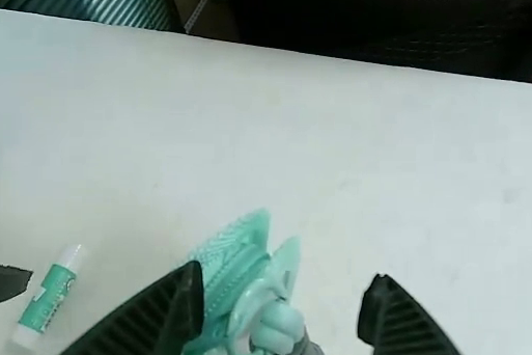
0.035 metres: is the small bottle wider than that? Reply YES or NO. NO.
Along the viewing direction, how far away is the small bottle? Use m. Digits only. 0.314
